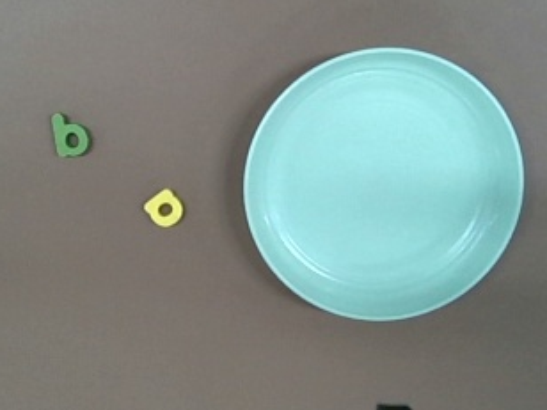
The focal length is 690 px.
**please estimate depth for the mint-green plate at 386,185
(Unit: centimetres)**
about 51.5 centimetres

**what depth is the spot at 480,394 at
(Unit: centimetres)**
about 56.1 centimetres

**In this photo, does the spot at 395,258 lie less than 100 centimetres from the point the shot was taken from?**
yes

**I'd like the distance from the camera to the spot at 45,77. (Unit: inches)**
about 19.4 inches

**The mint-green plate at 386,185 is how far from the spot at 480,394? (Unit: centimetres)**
about 18.8 centimetres

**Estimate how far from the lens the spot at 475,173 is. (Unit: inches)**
about 20.1 inches

